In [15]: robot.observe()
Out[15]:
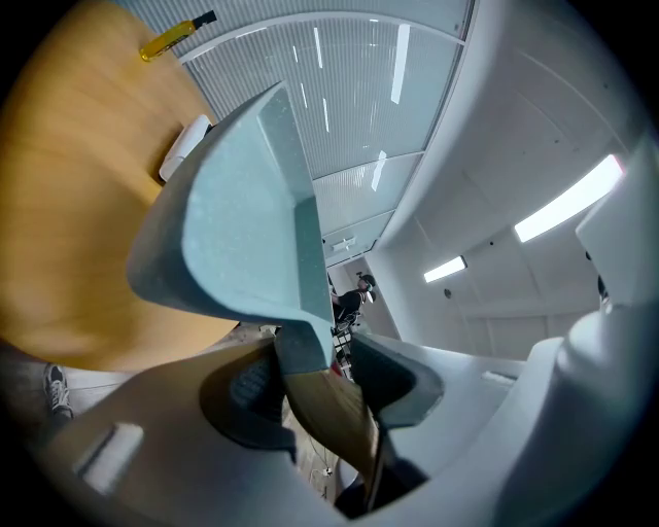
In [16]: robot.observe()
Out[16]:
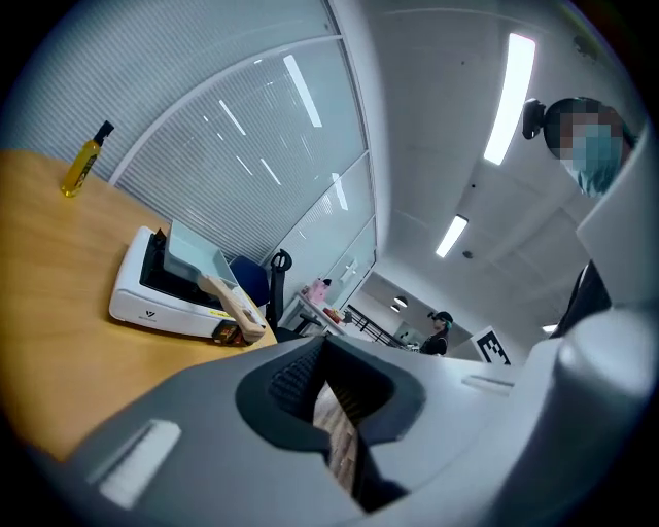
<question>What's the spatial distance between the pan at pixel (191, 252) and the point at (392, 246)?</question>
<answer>3.81 metres</answer>
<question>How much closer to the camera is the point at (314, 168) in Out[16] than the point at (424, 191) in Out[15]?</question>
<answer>0.97 metres</answer>
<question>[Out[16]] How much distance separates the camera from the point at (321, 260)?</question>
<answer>1.85 metres</answer>
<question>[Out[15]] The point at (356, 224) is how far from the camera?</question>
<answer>2.28 metres</answer>
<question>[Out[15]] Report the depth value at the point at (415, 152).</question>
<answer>1.24 metres</answer>
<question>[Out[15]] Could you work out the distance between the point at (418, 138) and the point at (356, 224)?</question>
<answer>1.39 metres</answer>
